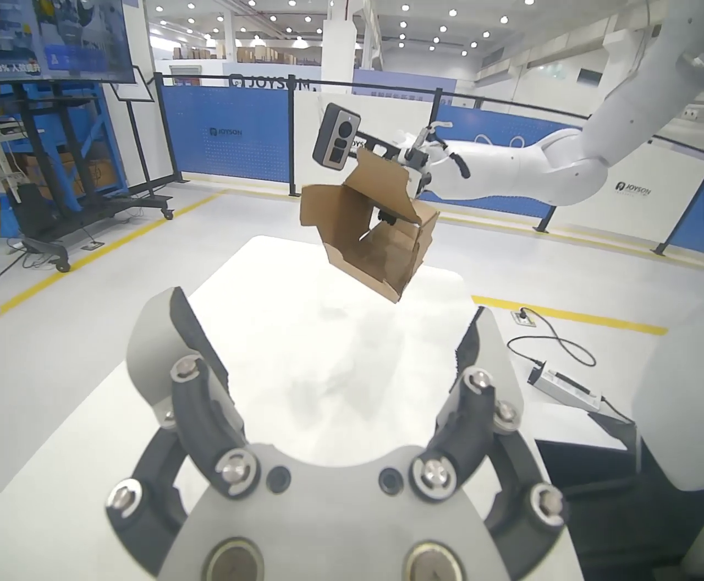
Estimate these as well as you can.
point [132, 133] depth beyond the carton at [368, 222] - 2.19 metres
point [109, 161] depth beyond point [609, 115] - 2.03 metres
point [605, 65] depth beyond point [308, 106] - 0.95 metres
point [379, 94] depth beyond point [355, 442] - 2.23 metres
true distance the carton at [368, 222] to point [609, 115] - 0.37 metres
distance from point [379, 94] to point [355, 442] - 3.15 metres
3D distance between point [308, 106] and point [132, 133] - 1.80 metres
